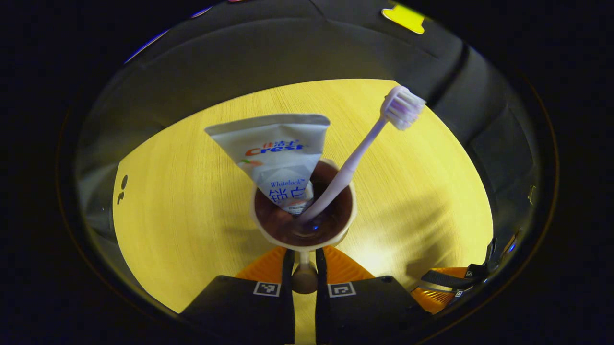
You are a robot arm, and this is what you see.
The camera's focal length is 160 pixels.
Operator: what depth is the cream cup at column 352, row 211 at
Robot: approx. 0.100 metres
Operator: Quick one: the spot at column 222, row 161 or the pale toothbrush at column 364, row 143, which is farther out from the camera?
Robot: the spot at column 222, row 161
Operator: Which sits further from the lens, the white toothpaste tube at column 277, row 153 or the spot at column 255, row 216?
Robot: the spot at column 255, row 216
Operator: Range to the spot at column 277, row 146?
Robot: approx. 0.063 metres
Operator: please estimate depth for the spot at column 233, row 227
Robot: approx. 0.181 metres
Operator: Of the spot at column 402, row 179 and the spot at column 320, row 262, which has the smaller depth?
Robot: the spot at column 320, row 262
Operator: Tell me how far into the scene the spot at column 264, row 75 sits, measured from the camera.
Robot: approx. 0.269 metres
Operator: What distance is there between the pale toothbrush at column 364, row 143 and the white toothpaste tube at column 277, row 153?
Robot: approx. 0.057 metres
